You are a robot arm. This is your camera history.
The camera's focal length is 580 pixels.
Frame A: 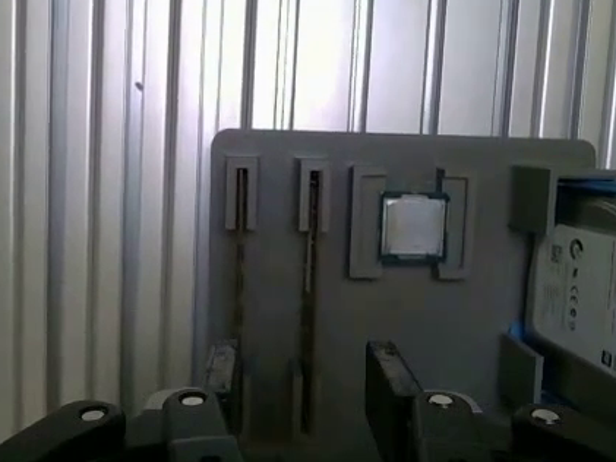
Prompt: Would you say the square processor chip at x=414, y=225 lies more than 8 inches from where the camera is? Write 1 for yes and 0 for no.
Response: 1

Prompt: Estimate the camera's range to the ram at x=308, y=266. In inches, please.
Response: 12.0

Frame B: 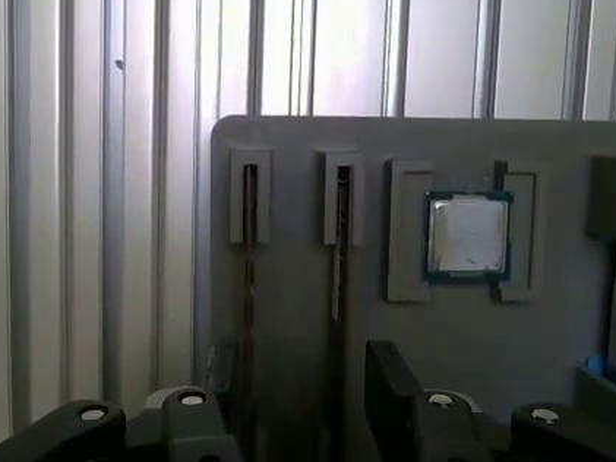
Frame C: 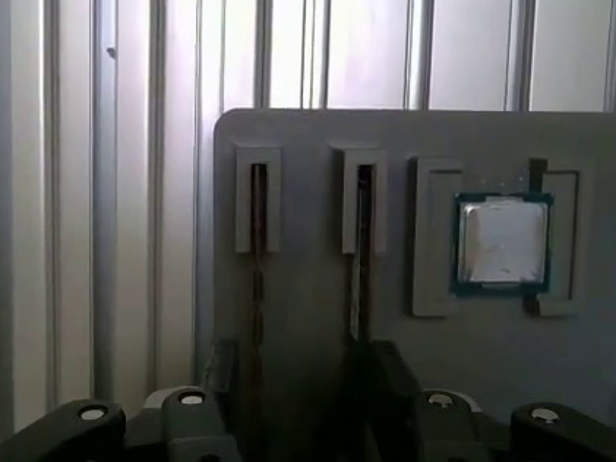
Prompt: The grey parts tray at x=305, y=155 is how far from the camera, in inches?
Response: 8.3

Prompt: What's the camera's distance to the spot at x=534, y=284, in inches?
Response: 8.7

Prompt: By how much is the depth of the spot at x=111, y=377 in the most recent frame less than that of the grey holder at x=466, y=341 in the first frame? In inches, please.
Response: 4.0

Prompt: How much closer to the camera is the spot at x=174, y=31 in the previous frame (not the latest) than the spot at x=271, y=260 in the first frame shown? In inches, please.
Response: 2.8

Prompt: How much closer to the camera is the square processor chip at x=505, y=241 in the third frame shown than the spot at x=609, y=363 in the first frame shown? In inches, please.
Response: 1.7

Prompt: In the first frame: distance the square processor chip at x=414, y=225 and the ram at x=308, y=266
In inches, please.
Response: 2.3

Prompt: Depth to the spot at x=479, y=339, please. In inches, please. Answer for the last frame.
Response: 9.1

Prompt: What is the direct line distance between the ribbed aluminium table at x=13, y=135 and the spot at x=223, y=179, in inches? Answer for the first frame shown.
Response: 4.5

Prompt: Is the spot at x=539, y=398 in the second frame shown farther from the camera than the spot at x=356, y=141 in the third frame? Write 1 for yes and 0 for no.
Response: 1

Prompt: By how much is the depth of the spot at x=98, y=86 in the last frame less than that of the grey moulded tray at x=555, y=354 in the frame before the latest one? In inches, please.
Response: 2.2

